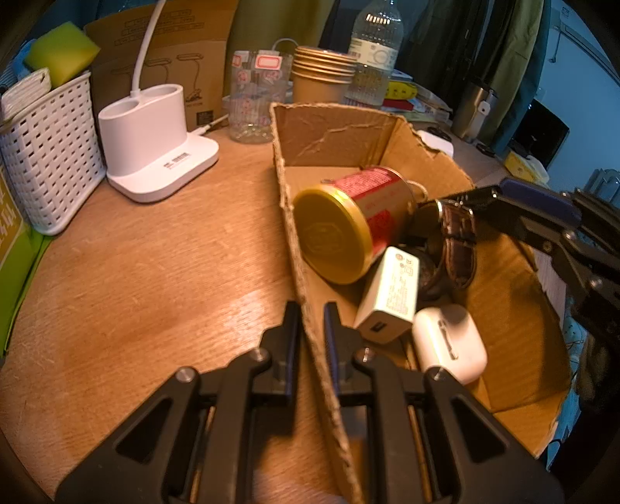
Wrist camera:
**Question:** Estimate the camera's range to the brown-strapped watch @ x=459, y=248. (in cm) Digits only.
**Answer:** 9.9

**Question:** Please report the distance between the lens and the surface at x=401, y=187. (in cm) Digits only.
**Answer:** 13.1

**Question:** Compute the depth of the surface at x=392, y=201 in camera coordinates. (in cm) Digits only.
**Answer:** 12.3

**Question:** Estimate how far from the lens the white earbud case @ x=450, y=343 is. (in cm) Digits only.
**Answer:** 10.4

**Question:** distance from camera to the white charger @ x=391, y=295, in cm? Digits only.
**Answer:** 10.5

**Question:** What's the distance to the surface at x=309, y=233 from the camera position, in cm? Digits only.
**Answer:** 13.0

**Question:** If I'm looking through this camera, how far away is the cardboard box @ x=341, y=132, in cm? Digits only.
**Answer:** 19.9

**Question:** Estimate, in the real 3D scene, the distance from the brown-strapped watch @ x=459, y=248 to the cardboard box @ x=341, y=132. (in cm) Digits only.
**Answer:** 15.3

